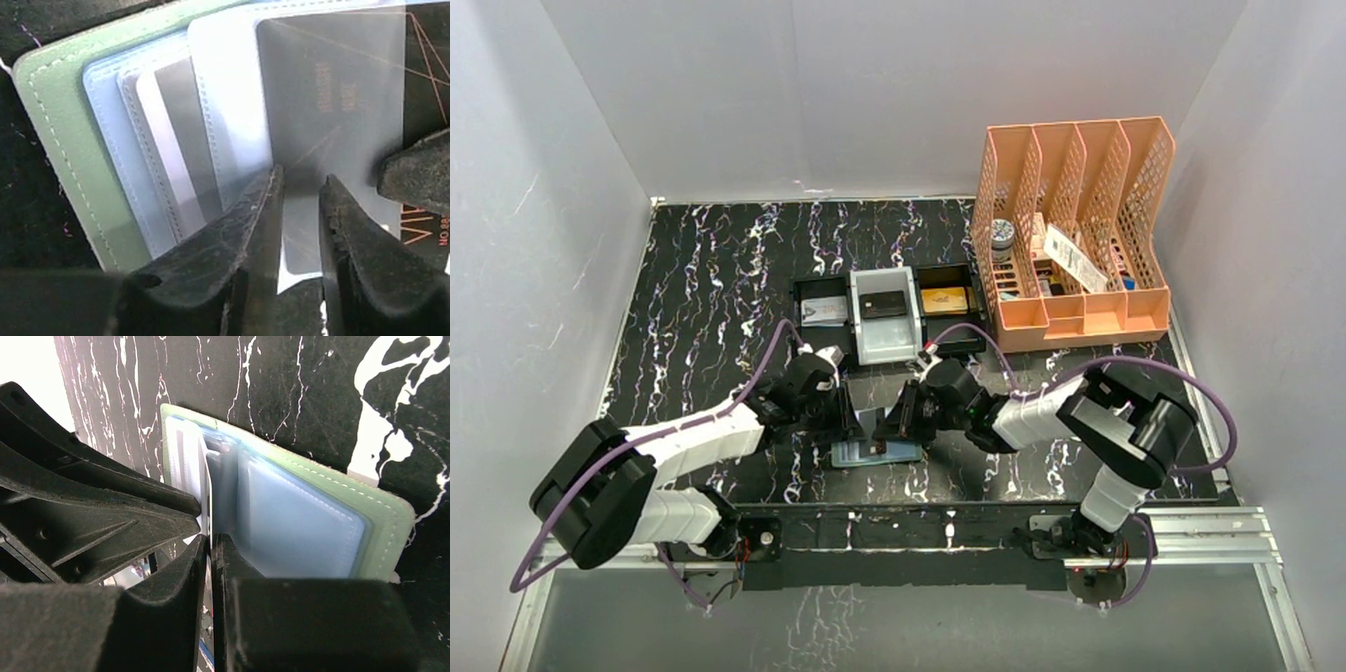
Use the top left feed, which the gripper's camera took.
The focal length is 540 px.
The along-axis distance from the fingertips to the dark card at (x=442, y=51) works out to 1.7 cm.
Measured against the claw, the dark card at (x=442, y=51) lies right.
